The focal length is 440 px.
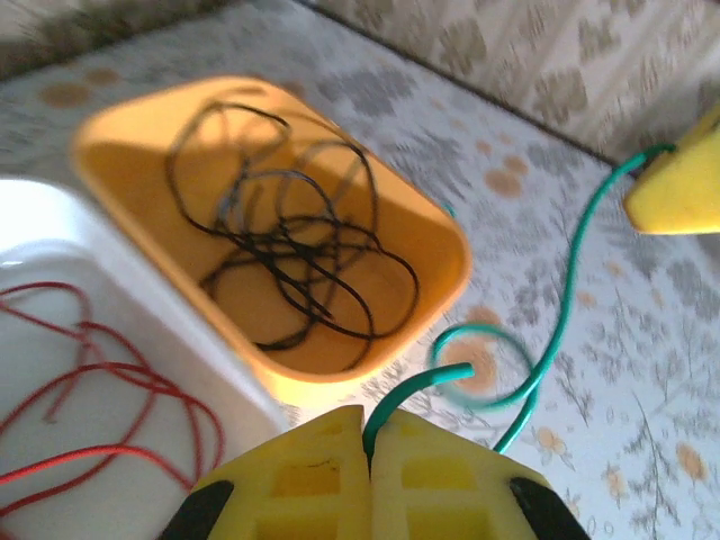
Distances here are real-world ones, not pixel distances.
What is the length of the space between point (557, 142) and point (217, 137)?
0.385 metres

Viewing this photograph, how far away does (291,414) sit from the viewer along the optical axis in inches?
10.05

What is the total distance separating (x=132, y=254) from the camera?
22.0cm

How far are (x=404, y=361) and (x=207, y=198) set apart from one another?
7.59 inches

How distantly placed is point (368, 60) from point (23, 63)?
0.349 m

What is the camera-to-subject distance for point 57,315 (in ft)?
0.838

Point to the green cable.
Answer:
(570,264)

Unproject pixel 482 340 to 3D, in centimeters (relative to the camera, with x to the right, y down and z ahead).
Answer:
(8.6, 5.0, 31.8)

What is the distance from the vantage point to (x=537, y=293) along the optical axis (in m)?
0.358

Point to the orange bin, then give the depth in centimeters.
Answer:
[133,169], 30.3 centimeters

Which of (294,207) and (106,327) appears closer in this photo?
(106,327)

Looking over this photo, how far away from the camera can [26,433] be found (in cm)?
21.7

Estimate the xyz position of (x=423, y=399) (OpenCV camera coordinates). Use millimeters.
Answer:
(38, 83, 280)

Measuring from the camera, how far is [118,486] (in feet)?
0.697

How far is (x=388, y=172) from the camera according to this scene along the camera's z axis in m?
0.306

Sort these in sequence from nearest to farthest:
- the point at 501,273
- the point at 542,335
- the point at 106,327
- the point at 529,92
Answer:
the point at 106,327 → the point at 542,335 → the point at 501,273 → the point at 529,92

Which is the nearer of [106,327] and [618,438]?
[106,327]

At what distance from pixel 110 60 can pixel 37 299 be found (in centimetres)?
28.0

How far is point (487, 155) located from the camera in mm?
463
